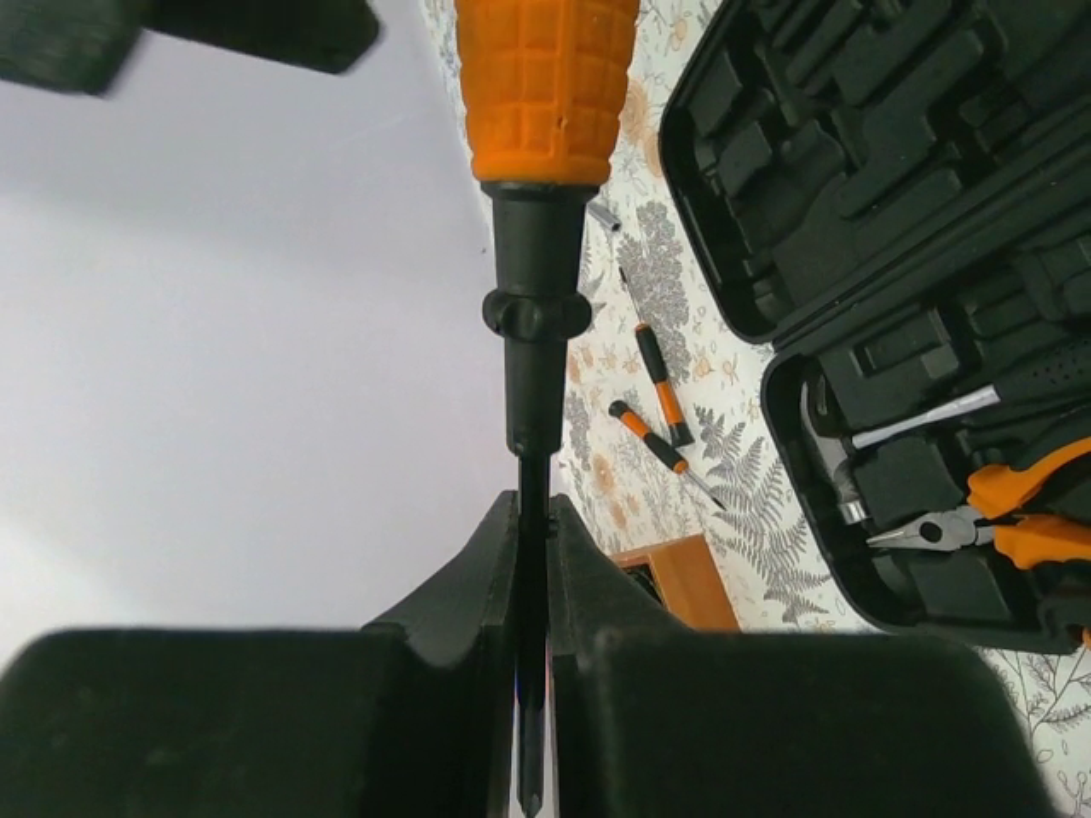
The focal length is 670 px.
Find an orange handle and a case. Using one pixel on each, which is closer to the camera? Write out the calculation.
Orange handle: at (542, 60), depth ~ 8.4 cm
Case: at (877, 166), depth ~ 26.0 cm
Depths: 8.4 < 26.0
Answer: orange handle
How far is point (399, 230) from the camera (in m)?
0.76
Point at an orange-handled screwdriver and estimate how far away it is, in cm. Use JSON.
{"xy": [665, 452], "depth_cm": 50.3}
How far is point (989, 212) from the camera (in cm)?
22.1
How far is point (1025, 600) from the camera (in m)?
0.25
